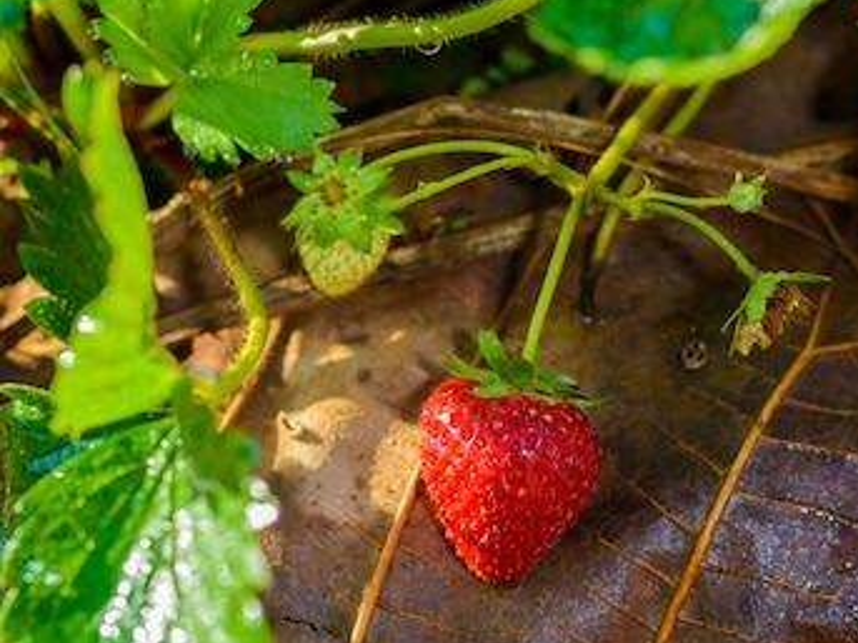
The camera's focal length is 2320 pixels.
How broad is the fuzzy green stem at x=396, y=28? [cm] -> ~0.4 centimeters
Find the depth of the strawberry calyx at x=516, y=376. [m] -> ~0.331 meters
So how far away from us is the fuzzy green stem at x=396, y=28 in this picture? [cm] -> ~33.3 centimeters
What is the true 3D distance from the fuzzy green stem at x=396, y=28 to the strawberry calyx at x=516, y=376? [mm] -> ~53 millimeters
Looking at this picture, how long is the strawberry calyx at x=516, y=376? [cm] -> ~2.2 centimeters
